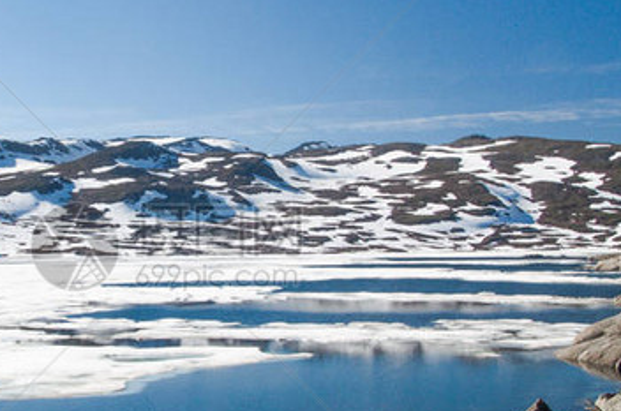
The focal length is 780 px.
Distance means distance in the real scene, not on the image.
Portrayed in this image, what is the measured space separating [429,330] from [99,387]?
51.6 feet

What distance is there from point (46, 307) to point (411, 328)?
57.8 ft

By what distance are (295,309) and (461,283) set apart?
22139 millimetres

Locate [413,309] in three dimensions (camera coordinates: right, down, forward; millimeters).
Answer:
(4832, 5217, 39504)

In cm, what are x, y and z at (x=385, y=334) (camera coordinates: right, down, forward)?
(266, 491, 2994)

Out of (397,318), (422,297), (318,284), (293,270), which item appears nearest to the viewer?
(397,318)

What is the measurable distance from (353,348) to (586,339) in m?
7.46

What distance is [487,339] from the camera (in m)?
28.6

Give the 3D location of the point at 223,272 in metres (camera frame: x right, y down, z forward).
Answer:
(-8.13, 6.24, 70.48)

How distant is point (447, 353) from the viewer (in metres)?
25.3

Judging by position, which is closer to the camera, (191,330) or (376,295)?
(191,330)

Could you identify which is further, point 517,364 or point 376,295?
point 376,295

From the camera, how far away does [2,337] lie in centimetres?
2619

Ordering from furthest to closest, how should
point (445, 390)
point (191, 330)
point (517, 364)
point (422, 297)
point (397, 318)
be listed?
point (422, 297) → point (397, 318) → point (191, 330) → point (517, 364) → point (445, 390)

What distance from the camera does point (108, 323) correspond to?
31.3 meters

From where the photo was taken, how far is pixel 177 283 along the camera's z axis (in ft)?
181

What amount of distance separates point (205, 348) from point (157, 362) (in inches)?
127

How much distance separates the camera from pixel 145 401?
57.3ft

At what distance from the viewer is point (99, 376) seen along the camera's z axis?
65.1ft

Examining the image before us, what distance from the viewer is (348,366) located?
22.9 meters

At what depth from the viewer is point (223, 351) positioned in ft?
81.0

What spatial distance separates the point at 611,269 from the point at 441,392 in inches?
2370
